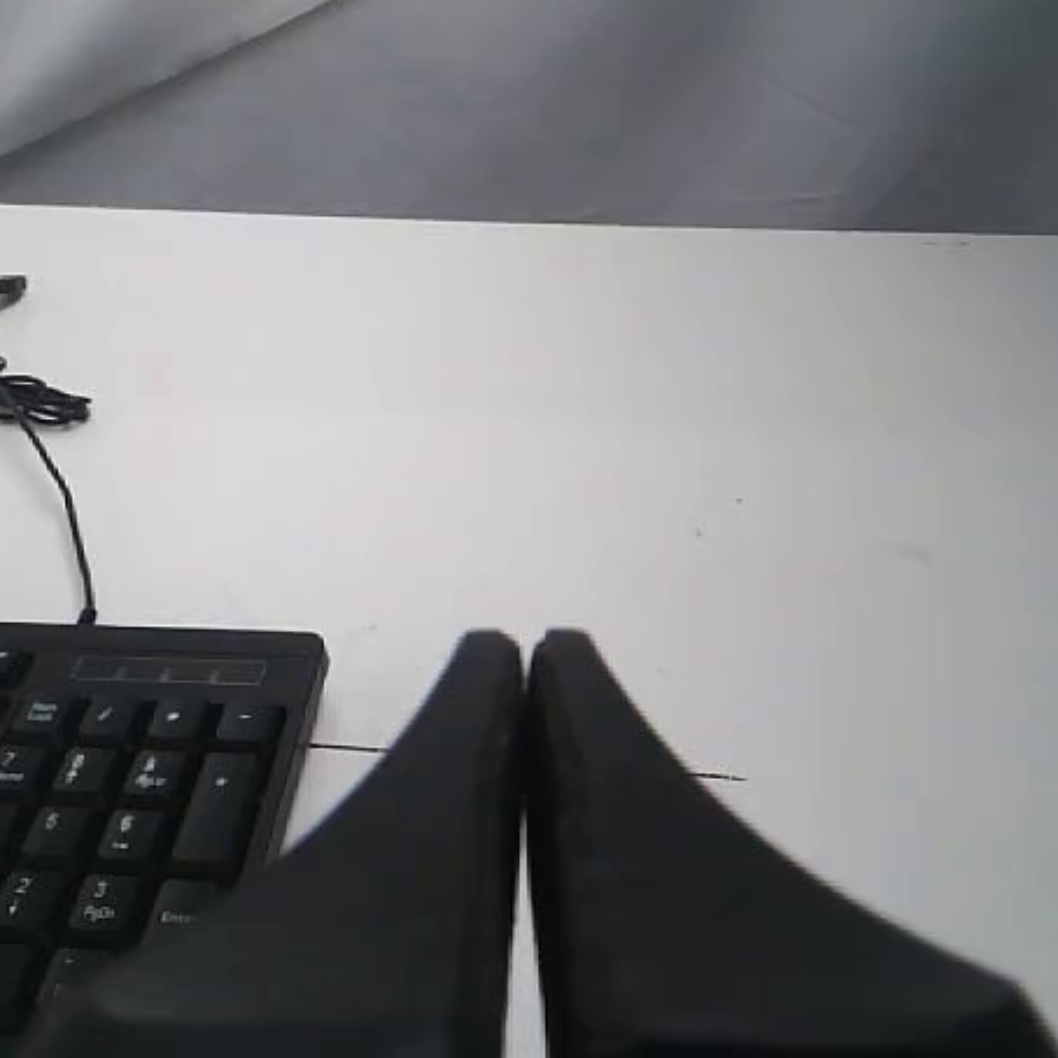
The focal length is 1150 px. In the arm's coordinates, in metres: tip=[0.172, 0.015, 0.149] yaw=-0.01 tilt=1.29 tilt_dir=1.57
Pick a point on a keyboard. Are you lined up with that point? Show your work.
Keyboard: pixel (8, 802)
Spot straight below the gripper: below the picture
Gap right in the picture ≈ -0.131 m
Gap up in the picture ≈ 0.112 m
Picture right, in the arm's axes = (cos(yaw), sin(yaw)) = (cos(-0.01), sin(-0.01)) = (1.000, -0.010)
Picture up, in the arm's axes = (-sin(yaw), cos(yaw)) = (0.010, 1.000)
Move = gap right × picture right + gap up × picture up = -0.131 × (1.000, -0.010) + 0.112 × (0.010, 1.000) = (-0.130, 0.113) m
Target = tip + move = (0.172, 0.015) + (-0.130, 0.113) = (0.042, 0.128) m
Distance to move = √((-0.130)² + 0.113²) = 0.172 m
Lined up (within 0.02 m)? 0.172 ≥ 0.02, so no
